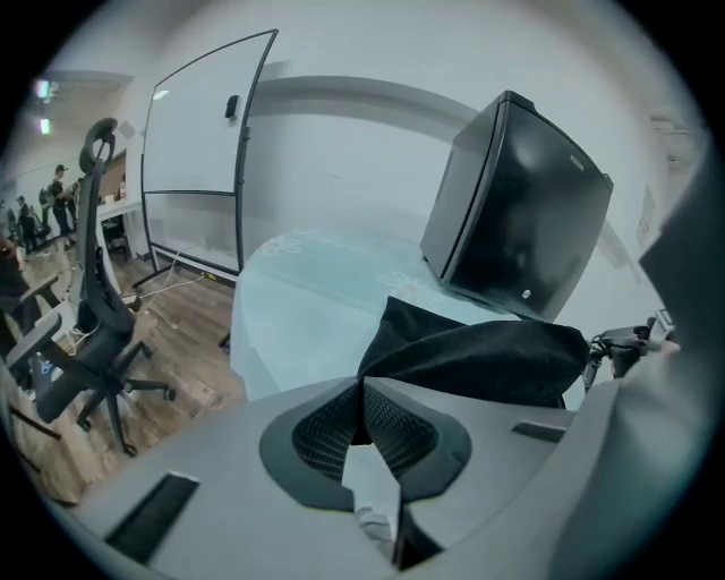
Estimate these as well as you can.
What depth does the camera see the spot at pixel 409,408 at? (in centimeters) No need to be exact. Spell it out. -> Seven centimetres.
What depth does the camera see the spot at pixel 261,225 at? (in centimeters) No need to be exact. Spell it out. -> Ninety-nine centimetres.
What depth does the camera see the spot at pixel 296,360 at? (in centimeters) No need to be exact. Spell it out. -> Sixteen centimetres.
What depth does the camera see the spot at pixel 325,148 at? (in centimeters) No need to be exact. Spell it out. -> Seventy-four centimetres.
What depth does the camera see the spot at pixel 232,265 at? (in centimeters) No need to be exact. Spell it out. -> One hundred eleven centimetres.
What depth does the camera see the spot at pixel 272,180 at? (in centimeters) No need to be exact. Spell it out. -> Eighty-five centimetres.
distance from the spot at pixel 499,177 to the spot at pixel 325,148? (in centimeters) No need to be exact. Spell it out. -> Eighty-seven centimetres.
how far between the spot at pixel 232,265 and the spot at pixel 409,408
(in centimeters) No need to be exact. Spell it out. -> One hundred forty-seven centimetres.
